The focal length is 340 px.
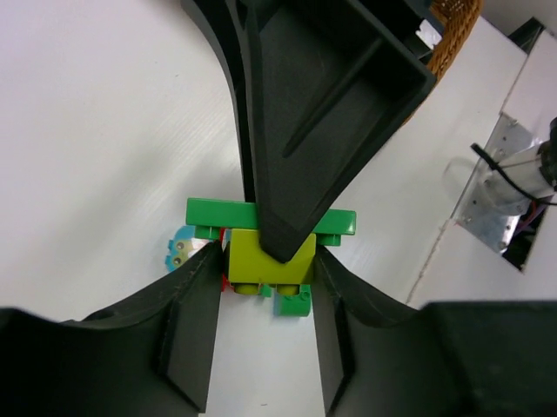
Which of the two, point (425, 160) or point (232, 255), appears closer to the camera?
point (232, 255)

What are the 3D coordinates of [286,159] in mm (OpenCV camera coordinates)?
(2, -17, 115)

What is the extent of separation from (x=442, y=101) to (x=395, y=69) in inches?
17.42

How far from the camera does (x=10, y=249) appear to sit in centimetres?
32.6

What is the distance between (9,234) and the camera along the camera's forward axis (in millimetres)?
329

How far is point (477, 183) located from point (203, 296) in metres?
0.474

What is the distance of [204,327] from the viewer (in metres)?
0.112

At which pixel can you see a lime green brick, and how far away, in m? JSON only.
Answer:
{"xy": [271, 273], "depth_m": 0.122}

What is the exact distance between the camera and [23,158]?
0.345 meters

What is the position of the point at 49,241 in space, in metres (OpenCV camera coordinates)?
(-0.231, 0.032, 0.336)

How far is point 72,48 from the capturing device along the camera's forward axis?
380mm

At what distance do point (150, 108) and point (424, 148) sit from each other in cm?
35.8

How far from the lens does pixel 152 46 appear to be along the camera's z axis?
1.324 ft

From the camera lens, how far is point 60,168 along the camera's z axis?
13.86 inches

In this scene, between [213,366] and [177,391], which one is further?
[213,366]

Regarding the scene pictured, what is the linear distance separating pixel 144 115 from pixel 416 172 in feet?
1.144

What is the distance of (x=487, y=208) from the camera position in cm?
46.5

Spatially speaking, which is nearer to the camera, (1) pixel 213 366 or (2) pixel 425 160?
(1) pixel 213 366
